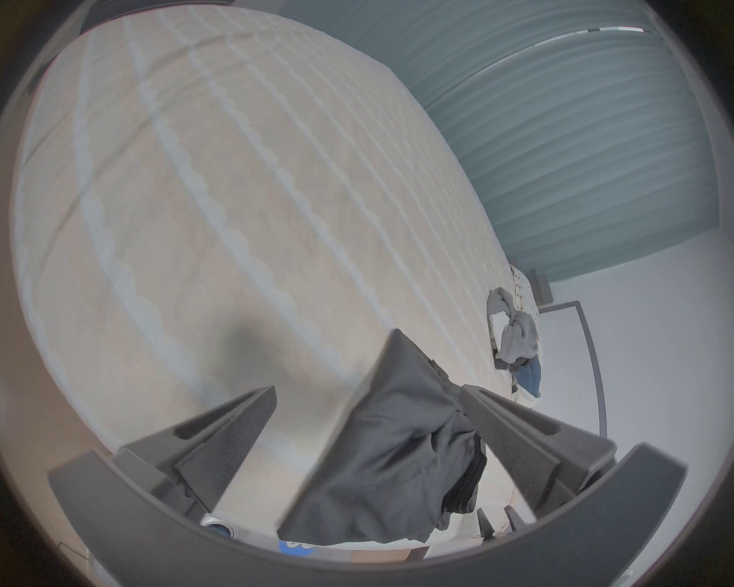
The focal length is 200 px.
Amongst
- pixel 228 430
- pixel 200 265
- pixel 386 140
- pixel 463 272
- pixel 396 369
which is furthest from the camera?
pixel 463 272

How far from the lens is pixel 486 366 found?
0.411 m

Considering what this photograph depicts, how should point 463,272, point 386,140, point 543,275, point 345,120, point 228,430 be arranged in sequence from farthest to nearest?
point 543,275
point 463,272
point 386,140
point 345,120
point 228,430

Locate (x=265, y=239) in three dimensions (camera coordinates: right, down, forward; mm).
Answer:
(-78, -42, 139)

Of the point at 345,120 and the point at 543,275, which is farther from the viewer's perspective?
the point at 543,275

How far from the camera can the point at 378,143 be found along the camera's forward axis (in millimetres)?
302

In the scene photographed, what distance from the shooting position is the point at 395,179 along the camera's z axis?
30.6 centimetres

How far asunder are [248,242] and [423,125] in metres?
0.866

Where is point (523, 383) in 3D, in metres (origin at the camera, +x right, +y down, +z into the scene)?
(0.566, 0.321, 0.560)

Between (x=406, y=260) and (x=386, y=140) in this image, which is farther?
(x=386, y=140)

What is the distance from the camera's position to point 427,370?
0.211 metres

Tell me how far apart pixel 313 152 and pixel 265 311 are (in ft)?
0.611

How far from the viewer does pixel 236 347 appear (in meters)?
0.110

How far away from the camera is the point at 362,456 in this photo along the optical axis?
12.5cm

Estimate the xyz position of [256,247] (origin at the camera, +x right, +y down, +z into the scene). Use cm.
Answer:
(-8.1, -3.5, 13.3)

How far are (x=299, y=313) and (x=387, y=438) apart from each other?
12.8 centimetres

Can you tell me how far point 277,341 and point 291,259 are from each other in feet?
0.212

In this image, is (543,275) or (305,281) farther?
(543,275)

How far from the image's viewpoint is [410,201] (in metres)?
0.318

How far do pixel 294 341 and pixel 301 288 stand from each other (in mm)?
41

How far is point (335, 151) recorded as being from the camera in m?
0.219

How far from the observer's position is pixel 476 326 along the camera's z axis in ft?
1.334

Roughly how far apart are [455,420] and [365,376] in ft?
0.535
